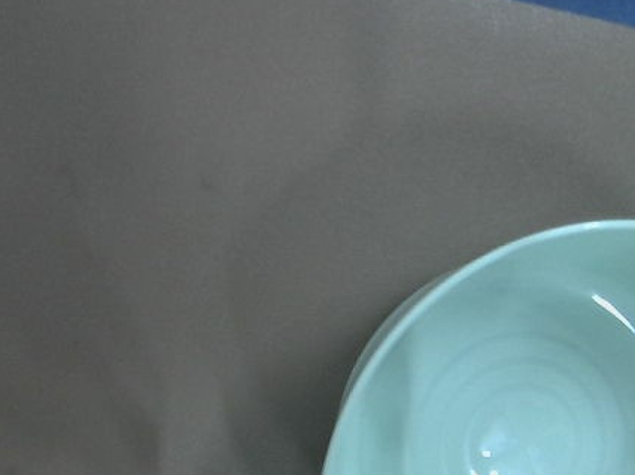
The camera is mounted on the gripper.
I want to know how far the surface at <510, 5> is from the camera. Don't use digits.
Eighteen centimetres
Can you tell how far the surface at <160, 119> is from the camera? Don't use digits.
Seventeen centimetres
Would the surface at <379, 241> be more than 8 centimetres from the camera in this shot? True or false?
True
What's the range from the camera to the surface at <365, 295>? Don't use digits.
Eighteen centimetres
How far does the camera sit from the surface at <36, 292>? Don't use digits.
Seventeen centimetres
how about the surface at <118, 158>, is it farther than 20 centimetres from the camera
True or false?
False
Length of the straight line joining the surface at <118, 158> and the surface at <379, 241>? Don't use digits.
Seven centimetres
